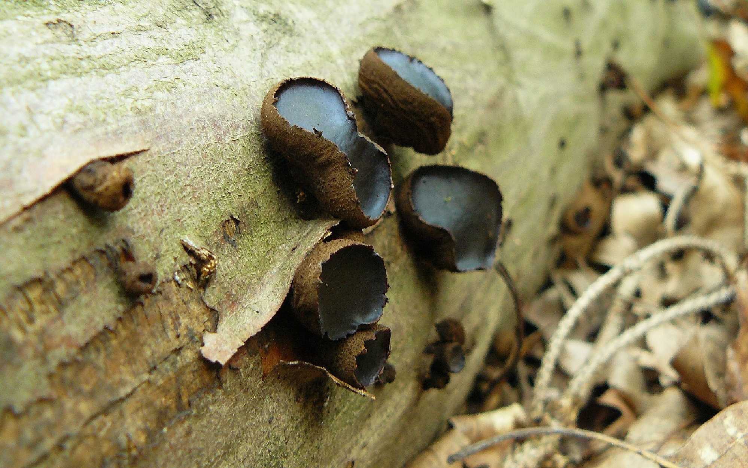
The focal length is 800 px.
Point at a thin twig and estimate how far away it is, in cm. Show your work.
Position in the image: (556, 432)
Endpoints: (451, 455), (678, 466)
Apparent size = √((678 − 451)² + (466 − 455)²) = 227 px
True size ≈ 5.0 cm
Distance = focal length × true size ÷ apparent size = 800 × 5.0 ÷ 227 = 17.6 cm
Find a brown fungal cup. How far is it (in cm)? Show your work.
Position in the image: (327, 149)
Endpoints: (279, 83), (377, 217)
Apparent size = √((377 − 279)² + (217 − 83)²) = 166 px
True size ≈ 3.1 cm
Distance = focal length × true size ÷ apparent size = 800 × 3.1 ÷ 166 = 14.9 cm
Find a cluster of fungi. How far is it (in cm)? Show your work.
Position in the image: (363, 199)
Endpoints: (369, 53), (386, 382)
Apparent size = √((386 − 369)² + (382 − 53)²) = 329 px
True size ≈ 6.3 cm
Distance = focal length × true size ÷ apparent size = 800 × 6.3 ÷ 329 = 15.3 cm
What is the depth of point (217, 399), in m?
0.134
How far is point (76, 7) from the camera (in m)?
0.139
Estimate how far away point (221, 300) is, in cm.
13.7
